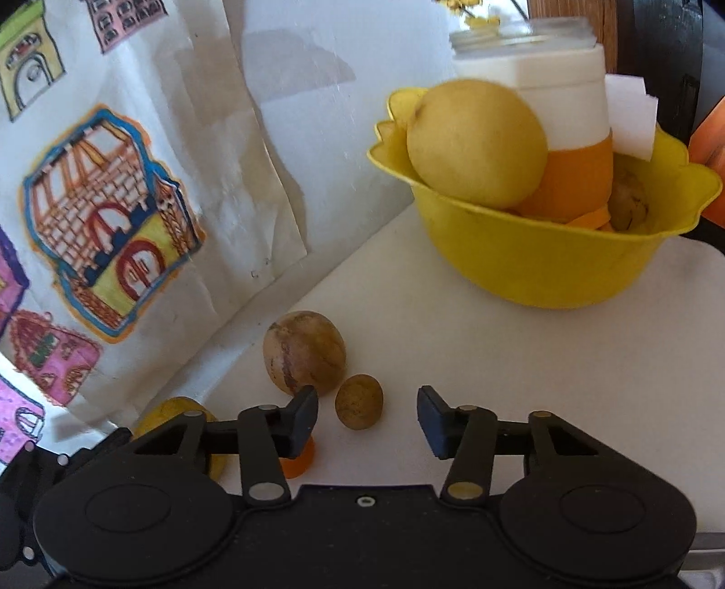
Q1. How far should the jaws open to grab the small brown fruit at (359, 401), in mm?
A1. 26 millimetres

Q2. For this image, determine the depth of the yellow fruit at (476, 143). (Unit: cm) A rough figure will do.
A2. 10 centimetres

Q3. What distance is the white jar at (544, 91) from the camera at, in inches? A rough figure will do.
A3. 4 inches

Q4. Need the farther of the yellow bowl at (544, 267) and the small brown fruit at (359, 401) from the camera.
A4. The small brown fruit

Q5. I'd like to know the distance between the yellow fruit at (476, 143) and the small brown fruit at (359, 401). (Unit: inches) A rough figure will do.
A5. 5 inches

